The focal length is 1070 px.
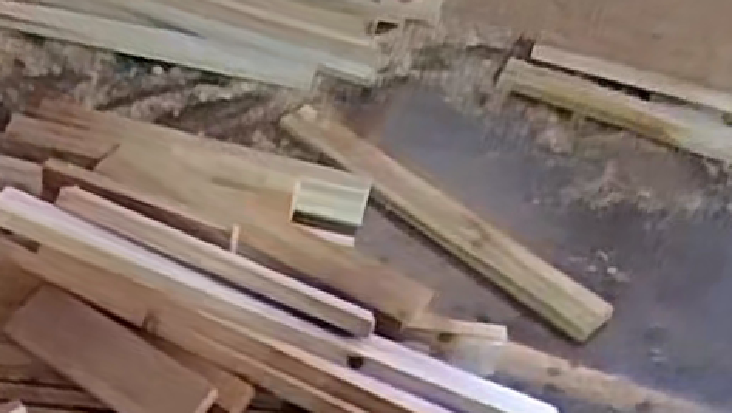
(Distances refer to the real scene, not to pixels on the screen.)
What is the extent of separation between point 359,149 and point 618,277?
11.10 inches

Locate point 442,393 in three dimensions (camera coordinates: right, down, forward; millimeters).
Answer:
(56, 137, 799)

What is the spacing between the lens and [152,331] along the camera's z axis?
2.516 ft

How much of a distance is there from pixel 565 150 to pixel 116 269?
559mm

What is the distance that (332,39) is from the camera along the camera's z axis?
3.972 feet

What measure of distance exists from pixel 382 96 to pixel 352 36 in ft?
0.300

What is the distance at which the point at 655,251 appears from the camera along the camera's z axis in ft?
3.505

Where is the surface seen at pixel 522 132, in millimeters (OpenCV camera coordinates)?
(167, -79, 1159)

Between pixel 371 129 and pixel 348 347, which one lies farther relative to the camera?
pixel 371 129

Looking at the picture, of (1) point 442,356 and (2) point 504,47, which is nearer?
(1) point 442,356

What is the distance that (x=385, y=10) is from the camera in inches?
48.66

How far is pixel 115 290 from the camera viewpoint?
0.766m

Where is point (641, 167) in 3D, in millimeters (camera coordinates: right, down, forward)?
(285, -40, 1132)

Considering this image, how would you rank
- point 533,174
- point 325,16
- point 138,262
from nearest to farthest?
point 138,262 < point 533,174 < point 325,16

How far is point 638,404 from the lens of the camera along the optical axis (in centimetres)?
90.6

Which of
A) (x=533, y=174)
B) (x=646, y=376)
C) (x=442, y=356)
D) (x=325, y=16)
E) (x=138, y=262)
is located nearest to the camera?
(x=138, y=262)

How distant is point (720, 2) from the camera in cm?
140.7

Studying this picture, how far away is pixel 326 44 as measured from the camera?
1206mm

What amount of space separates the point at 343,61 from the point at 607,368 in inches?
17.75

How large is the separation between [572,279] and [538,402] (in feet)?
0.599

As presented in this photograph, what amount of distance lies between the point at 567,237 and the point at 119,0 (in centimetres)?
56.5

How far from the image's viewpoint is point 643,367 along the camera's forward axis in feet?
3.124

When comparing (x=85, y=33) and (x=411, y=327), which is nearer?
(x=411, y=327)
